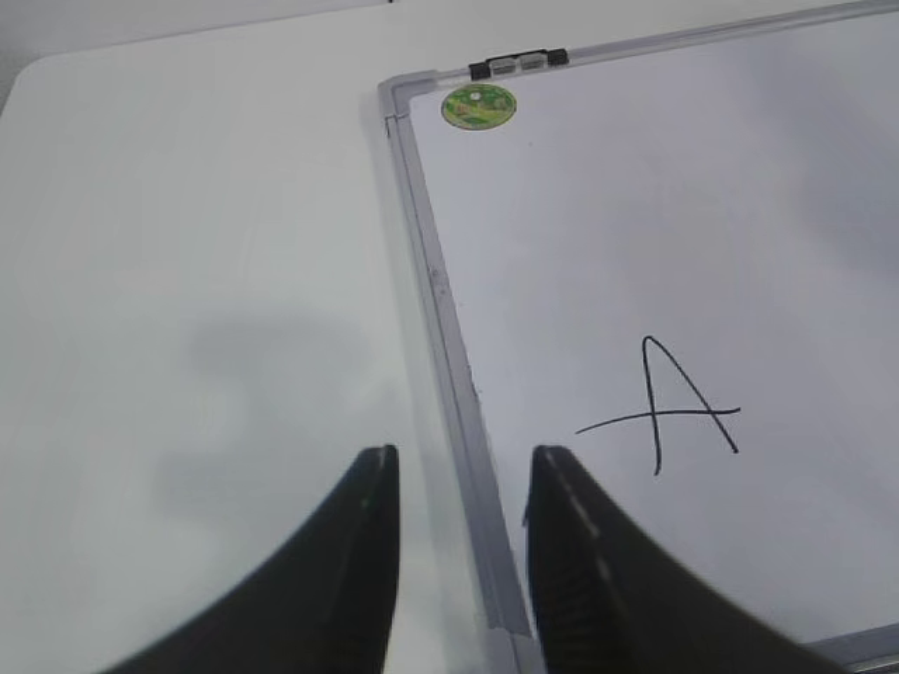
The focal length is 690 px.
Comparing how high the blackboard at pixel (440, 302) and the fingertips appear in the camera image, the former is higher.
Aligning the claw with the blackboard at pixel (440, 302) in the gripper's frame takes 1cm left and 6cm down.
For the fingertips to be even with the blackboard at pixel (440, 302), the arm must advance 26cm.
